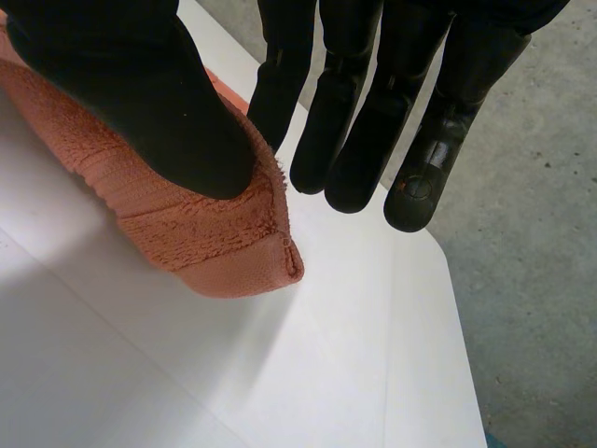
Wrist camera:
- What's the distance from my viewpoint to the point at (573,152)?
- 55.3 cm from the camera.
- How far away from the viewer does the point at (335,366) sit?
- 23.4 cm from the camera.
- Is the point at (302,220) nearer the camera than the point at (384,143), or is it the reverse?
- the point at (384,143)
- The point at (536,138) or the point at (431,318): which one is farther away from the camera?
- The point at (536,138).
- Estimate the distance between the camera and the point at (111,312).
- Close to 15.7 cm.
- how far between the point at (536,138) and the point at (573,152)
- I'd say 5.7 cm.
